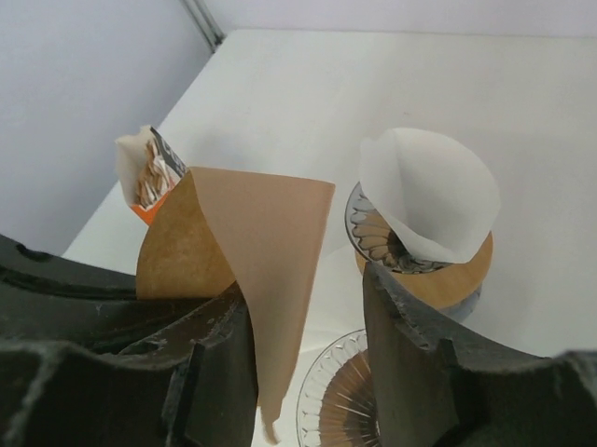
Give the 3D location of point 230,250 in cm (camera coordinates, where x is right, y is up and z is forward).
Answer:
(-2.0, -0.8, 12.4)

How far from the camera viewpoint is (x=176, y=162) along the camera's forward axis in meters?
0.565

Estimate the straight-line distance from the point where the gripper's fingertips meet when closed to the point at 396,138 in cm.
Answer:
21.0

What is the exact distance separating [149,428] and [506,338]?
16.20 inches

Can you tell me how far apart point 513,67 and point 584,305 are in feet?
1.159

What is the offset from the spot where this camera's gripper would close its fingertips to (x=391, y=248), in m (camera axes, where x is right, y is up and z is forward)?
(0.069, -0.003, 0.175)

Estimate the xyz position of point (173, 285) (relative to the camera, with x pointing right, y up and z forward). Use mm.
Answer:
(-39, -20, 129)

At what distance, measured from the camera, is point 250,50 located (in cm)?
79.6

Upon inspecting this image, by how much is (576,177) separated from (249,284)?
1.547 ft

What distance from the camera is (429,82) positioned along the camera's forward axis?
59.3cm

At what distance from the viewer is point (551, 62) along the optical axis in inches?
21.06

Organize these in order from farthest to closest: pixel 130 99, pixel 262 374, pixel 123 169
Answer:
pixel 130 99 > pixel 123 169 > pixel 262 374

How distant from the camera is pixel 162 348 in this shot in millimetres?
73

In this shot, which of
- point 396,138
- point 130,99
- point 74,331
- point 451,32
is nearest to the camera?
point 74,331

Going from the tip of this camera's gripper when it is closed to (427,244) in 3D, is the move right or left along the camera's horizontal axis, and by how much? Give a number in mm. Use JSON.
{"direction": "right", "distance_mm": 79}

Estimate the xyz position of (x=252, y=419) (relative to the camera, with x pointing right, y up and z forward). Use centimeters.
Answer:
(-1.2, -5.2, 10.7)

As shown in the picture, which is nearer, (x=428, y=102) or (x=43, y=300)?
(x=43, y=300)

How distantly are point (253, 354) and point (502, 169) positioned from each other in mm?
466

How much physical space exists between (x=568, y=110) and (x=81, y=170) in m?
0.775

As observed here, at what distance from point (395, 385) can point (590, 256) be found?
1.365ft

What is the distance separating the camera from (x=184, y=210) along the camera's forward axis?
0.126 metres

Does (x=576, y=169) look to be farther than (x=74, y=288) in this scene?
Yes

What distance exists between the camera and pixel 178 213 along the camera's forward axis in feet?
0.414

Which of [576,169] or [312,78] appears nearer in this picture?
[576,169]

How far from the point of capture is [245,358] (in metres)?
0.096

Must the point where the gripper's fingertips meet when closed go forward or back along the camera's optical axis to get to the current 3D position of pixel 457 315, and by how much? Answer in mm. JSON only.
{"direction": "forward", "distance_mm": 253}

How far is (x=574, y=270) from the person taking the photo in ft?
1.292
